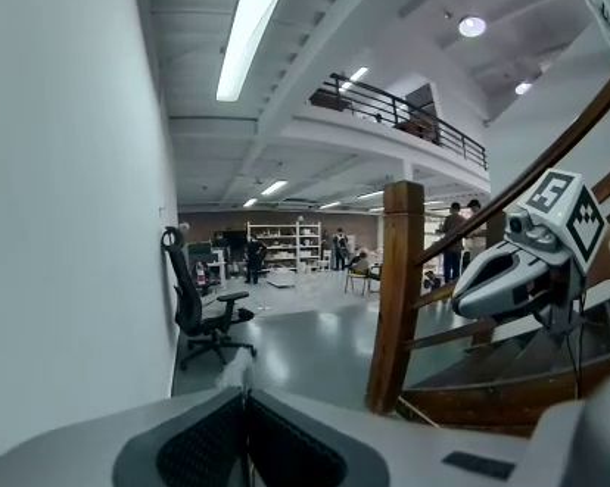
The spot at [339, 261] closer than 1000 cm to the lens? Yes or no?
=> Yes.
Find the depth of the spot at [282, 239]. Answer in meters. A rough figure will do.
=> Approx. 5.46 m.
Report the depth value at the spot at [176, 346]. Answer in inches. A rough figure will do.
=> Approx. 61 in.
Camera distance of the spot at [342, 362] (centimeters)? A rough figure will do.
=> Approx. 180 cm.
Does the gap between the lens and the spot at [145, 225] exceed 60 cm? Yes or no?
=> Yes.
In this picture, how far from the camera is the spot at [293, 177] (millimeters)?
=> Approx. 4627 mm.
